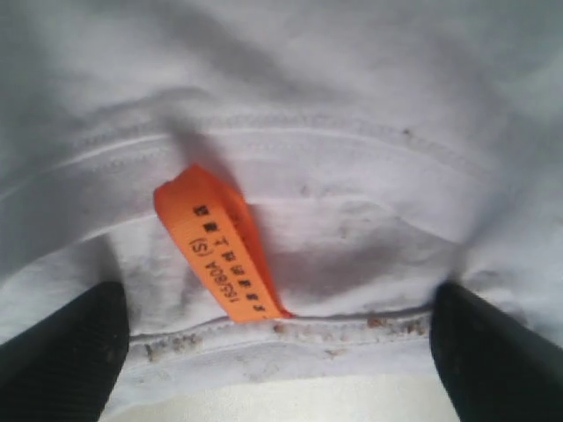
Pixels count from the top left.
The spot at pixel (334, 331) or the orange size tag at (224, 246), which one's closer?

That would be the orange size tag at (224, 246).

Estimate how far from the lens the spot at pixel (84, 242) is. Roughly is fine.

The depth is 10 centimeters.

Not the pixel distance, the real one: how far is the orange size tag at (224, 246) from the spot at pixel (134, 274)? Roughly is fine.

The distance is about 3 centimeters.

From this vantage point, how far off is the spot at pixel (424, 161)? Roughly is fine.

Depth: 9 centimeters.

